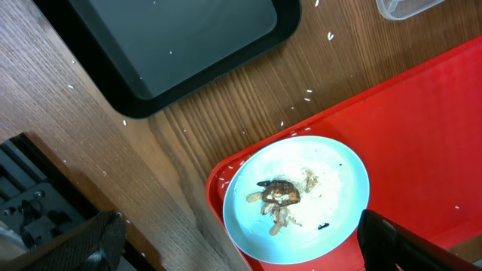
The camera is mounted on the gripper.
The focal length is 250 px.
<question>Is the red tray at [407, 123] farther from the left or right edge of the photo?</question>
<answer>Left.</answer>
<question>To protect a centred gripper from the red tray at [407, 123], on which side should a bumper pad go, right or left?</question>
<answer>Right.</answer>
